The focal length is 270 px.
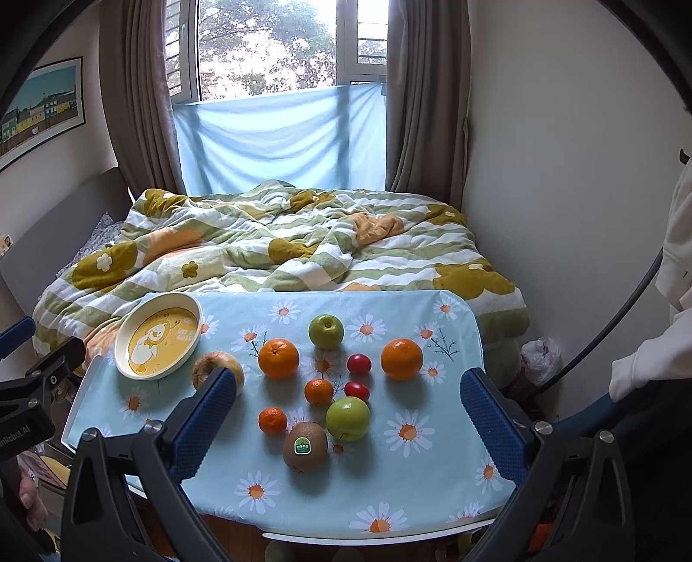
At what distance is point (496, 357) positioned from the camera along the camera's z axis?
2.080 feet

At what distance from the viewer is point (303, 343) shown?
40.9 centimetres

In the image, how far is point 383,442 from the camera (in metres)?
0.291

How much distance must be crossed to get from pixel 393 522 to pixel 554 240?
2.818ft

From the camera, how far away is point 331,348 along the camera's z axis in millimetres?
382

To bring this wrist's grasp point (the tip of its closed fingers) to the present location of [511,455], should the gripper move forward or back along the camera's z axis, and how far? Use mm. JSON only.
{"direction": "back", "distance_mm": 66}

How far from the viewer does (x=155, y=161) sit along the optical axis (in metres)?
1.130

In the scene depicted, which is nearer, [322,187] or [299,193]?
[299,193]

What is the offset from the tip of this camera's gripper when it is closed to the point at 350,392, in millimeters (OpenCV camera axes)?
(5, 86, 194)

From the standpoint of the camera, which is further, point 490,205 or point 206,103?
point 206,103

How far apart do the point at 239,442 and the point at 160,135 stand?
1.634 meters

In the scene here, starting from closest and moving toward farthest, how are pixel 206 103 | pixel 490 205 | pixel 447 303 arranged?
1. pixel 447 303
2. pixel 490 205
3. pixel 206 103

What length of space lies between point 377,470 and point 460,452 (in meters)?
0.107

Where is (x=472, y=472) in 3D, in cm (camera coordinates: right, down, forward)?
(15.6, 21.8, 24.7)

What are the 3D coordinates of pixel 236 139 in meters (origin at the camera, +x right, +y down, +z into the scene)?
(-0.663, -0.945, 1.305)

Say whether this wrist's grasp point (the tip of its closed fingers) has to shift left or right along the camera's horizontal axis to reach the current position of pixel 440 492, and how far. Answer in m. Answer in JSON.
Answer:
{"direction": "right", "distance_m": 0.110}

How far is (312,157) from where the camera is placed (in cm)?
142.7

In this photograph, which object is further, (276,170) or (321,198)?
(276,170)

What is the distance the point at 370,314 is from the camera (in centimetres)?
45.4

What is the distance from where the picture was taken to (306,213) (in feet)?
3.760

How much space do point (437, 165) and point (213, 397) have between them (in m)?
1.548

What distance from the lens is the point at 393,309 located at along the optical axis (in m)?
0.463

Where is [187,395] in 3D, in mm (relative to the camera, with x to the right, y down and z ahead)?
(-239, 149, 327)

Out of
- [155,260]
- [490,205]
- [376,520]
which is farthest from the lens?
[490,205]

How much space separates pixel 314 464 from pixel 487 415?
23.3cm

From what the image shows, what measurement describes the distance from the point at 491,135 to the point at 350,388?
119.3cm

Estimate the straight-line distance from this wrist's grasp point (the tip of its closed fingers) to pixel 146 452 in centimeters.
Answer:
9.9
